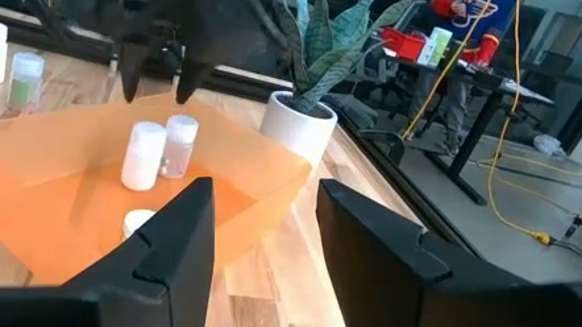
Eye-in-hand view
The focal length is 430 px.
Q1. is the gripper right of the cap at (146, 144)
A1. Yes.

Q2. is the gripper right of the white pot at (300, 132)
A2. No.

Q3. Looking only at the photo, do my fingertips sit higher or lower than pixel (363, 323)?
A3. Higher.

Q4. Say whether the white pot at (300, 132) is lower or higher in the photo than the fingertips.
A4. Higher.

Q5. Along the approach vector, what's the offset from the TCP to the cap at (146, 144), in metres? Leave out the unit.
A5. 0.268

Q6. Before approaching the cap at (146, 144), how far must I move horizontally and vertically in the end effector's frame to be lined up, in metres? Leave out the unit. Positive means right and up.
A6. -0.090, -0.105

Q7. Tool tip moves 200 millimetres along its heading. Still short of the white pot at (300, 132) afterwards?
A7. Yes.

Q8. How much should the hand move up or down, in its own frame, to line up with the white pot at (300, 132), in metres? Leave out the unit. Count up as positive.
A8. -0.149

